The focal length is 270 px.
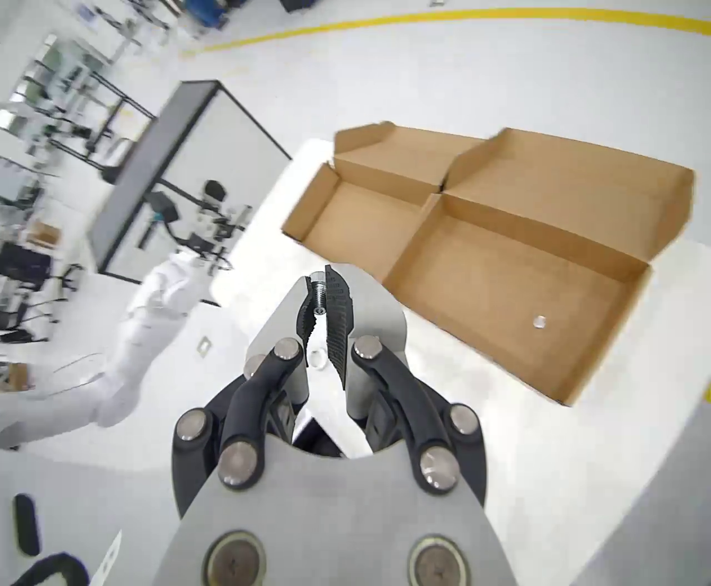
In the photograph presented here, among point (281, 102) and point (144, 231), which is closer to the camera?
point (144, 231)

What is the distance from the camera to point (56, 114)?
2911 mm

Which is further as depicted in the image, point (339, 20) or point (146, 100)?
point (146, 100)

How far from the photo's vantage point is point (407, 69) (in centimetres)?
168.8

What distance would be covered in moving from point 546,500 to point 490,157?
59.7cm

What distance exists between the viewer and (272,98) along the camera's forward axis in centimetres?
241.5

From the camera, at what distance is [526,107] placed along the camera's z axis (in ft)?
4.013

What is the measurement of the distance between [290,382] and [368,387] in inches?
0.97

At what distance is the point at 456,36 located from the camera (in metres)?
1.559

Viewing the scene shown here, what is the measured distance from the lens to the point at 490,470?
0.380 m

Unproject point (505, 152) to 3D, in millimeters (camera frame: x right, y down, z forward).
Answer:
(353, -284, 547)

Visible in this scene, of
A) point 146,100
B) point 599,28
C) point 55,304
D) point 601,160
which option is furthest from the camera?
point 146,100

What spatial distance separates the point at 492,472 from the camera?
37.8 cm

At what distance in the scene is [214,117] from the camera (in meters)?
0.855

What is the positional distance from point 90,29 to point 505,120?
5.749 metres

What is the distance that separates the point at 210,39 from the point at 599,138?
197.71 inches

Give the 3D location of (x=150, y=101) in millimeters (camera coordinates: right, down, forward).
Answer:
(-2689, -2603, 3622)
